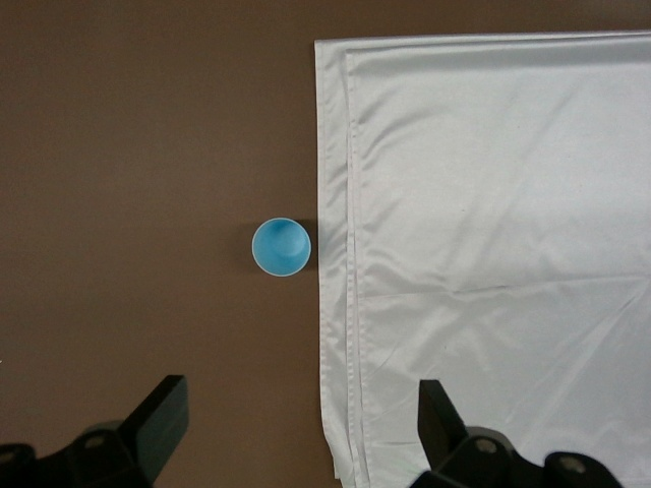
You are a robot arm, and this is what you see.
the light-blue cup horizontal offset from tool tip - Left by 62 mm
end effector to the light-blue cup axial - 435 mm
